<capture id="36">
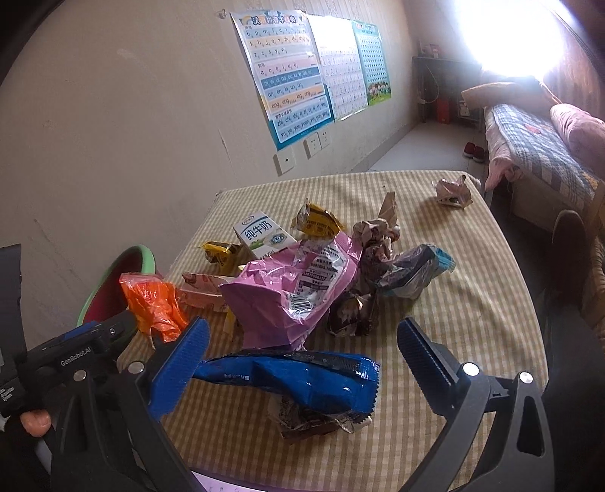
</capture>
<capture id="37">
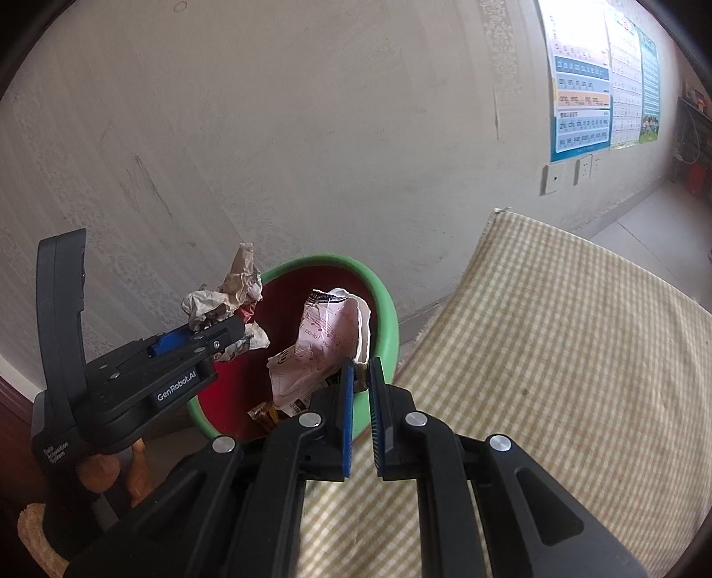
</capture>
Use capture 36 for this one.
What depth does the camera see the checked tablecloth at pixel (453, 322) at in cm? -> 19.4
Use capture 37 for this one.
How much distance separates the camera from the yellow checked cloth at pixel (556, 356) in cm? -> 20.2
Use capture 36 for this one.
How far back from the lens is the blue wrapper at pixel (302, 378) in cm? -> 11.9
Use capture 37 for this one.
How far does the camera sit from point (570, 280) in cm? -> 24.1
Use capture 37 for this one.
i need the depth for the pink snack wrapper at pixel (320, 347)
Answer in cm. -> 11.9
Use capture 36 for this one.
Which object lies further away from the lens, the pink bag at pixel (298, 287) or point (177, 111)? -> point (177, 111)
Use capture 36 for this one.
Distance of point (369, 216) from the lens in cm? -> 33.8
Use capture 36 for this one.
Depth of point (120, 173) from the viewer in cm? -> 43.7
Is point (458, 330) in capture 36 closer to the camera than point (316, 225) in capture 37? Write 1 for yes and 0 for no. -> 1
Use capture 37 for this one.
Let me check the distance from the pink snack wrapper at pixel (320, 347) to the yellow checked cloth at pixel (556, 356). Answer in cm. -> 22.1
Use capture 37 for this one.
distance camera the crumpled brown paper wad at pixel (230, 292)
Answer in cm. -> 18.5
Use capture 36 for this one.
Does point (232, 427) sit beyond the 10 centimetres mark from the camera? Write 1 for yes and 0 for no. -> 1
